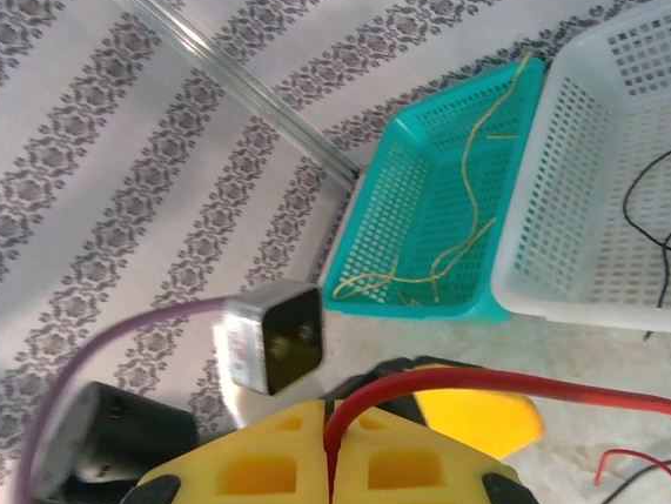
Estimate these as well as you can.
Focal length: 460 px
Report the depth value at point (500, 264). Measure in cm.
44.9
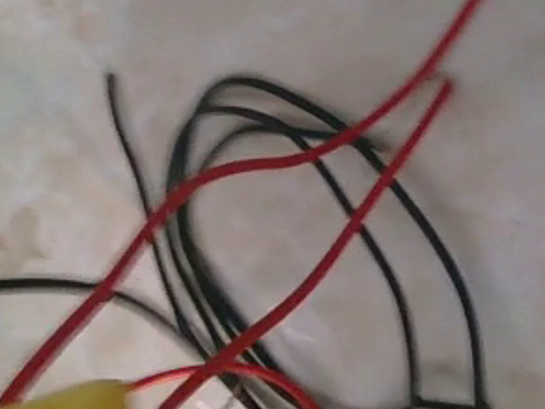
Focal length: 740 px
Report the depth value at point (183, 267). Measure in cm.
27.7
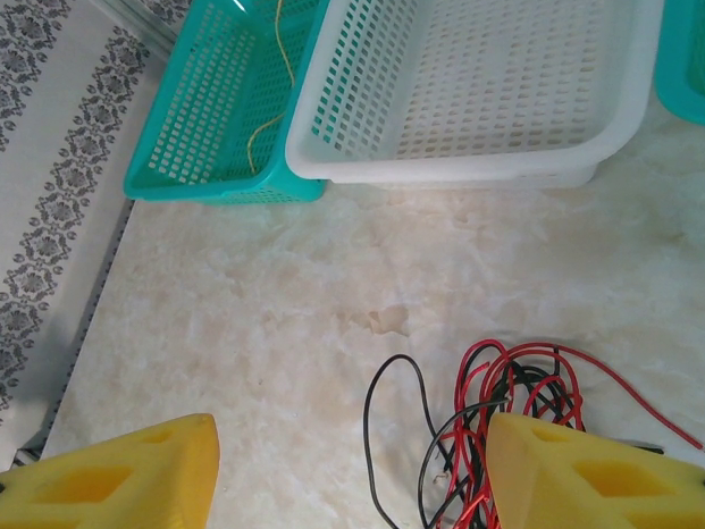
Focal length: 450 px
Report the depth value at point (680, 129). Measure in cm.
31.9
